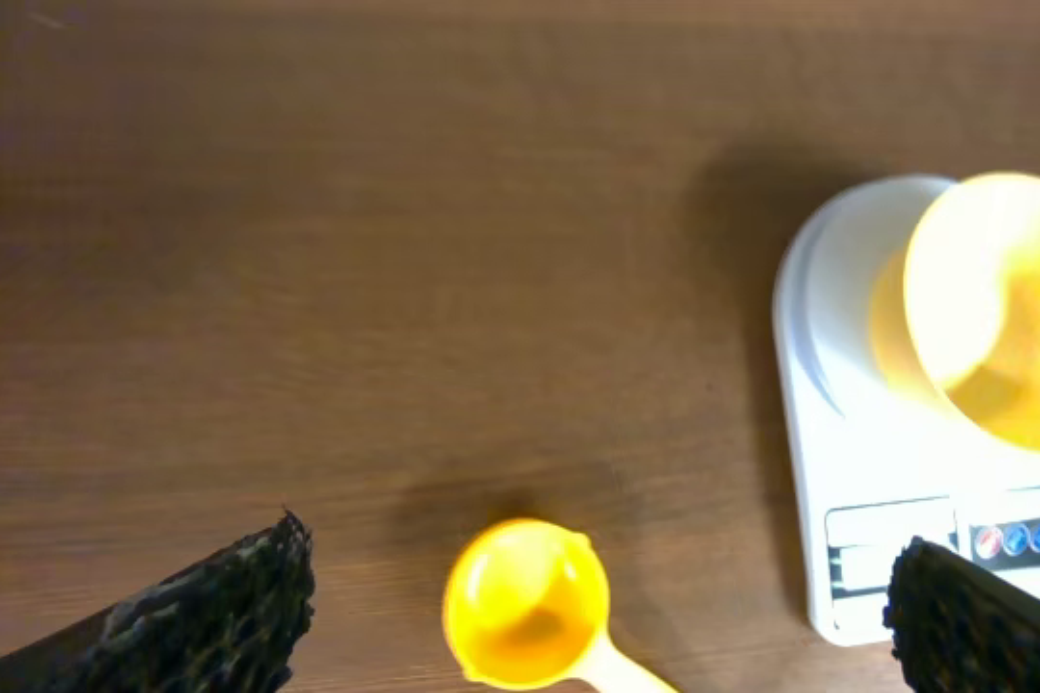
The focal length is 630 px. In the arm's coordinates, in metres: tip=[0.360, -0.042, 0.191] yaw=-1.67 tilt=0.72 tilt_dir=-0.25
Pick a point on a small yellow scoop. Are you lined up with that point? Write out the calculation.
Small yellow scoop: pixel (526, 597)
Where the gripper would land, going straight down: (553, 531)
Gap right in the image ≈ -0.009 m
Gap up in the image ≈ -0.030 m
Image right, in the arm's axes = (cos(yaw), sin(yaw)) = (cos(-1.67), sin(-1.67)) = (-0.099, -0.995)
Image up, in the arm's axes = (-sin(yaw), cos(yaw)) = (0.995, -0.099)
Move = gap right × image right + gap up × image up = -0.009 × (-0.099, -0.995) + (-0.030) × (0.995, -0.099) = (-0.029, 0.012) m
New position = tip + move = (0.360, -0.042) + (-0.029, 0.012) = (0.331, -0.030) m
Distance to move = √((-0.029)² + 0.012²) = 0.031 m
Lined up (within 0.02 m)? 0.031 ≥ 0.02, so no
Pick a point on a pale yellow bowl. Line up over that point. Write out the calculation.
Pale yellow bowl: pixel (1015, 305)
Where the gripper would land, going straight down: (553, 531)
Gap right in the image ≈ 0.220 m
Gap up in the image ≈ 0.105 m
Image right, in the arm's axes = (cos(yaw), sin(yaw)) = (cos(-1.67), sin(-1.67)) = (-0.099, -0.995)
Image up, in the arm's axes = (-sin(yaw), cos(yaw)) = (0.995, -0.099)
Move = gap right × image right + gap up × image up = 0.220 × (-0.099, -0.995) + 0.105 × (0.995, -0.099) = (0.083, -0.229) m
New position = tip + move = (0.360, -0.042) + (0.083, -0.229) = (0.443, -0.271) m
Distance to move = √(0.083² + (-0.229)²) = 0.244 m
Lined up before moving (within 0.02 m)? 0.244 ≥ 0.02, so no
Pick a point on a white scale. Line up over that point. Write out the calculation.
White scale: pixel (900, 482)
Where the gripper would land, going straight down: (553, 531)
Gap right in the image ≈ 0.163 m
Gap up in the image ≈ 0.021 m
Image right, in the arm's axes = (cos(yaw), sin(yaw)) = (cos(-1.67), sin(-1.67)) = (-0.099, -0.995)
Image up, in the arm's axes = (-sin(yaw), cos(yaw)) = (0.995, -0.099)
Move = gap right × image right + gap up × image up = 0.163 × (-0.099, -0.995) + 0.021 × (0.995, -0.099) = (0.005, -0.164) m
New position = tip + move = (0.360, -0.042) + (0.005, -0.164) = (0.365, -0.206) m
Distance to move = √(0.005² + (-0.164)²) = 0.164 m
Lined up before moving (within 0.02 m)? 0.164 ≥ 0.02, so no
